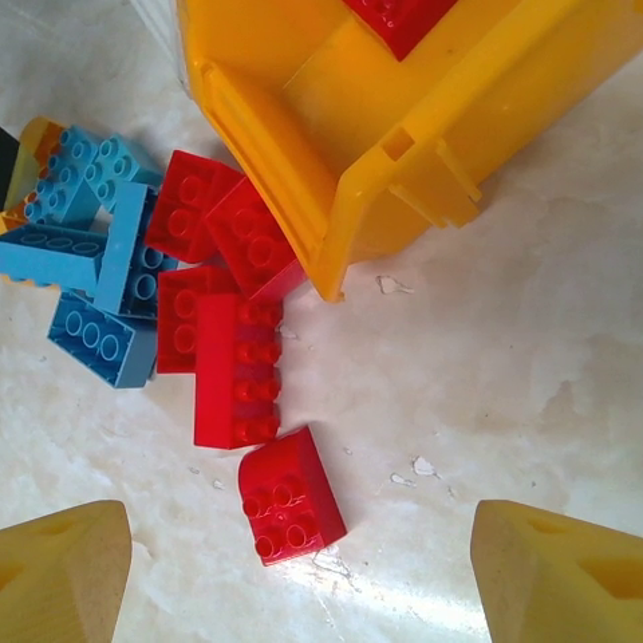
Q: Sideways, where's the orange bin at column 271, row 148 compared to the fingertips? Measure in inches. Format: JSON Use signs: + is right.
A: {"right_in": -0.4}
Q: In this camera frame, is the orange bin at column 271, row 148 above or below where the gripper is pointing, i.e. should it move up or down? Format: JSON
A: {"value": "up"}
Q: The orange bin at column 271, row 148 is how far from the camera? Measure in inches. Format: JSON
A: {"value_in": 7.7}
